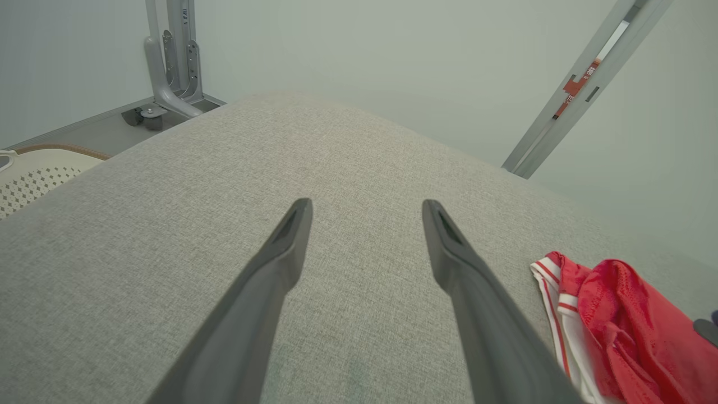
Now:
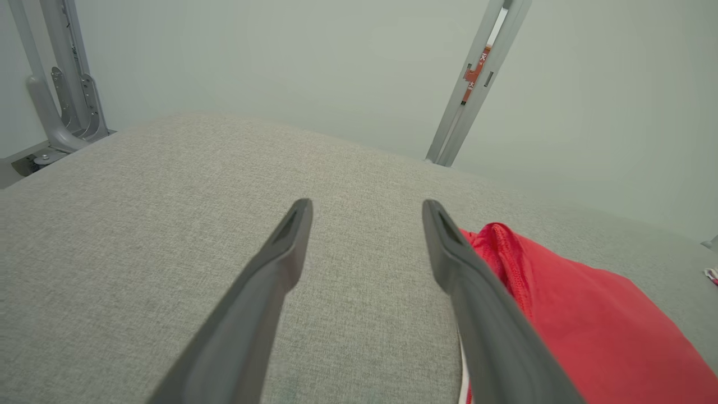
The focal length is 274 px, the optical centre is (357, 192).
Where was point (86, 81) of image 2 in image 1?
[192, 46]
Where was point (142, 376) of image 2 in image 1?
[275, 340]
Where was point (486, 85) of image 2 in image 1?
[587, 100]
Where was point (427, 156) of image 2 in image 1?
[504, 164]
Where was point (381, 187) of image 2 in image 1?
[476, 196]
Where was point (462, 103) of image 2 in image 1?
[554, 117]
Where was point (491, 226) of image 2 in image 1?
[611, 263]
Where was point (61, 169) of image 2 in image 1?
[191, 132]
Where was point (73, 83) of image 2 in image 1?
[178, 48]
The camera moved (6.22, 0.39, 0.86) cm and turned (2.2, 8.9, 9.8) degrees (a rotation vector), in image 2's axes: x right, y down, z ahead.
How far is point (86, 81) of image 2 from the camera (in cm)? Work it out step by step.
Match in image 1: (192, 46)
Lens distortion: too large to triangulate
Depth by eye ≈ 72.5 cm
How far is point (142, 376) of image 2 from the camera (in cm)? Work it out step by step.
Match in image 1: (275, 340)
Lens distortion: too large to triangulate
Depth by eye ≈ 14.5 cm
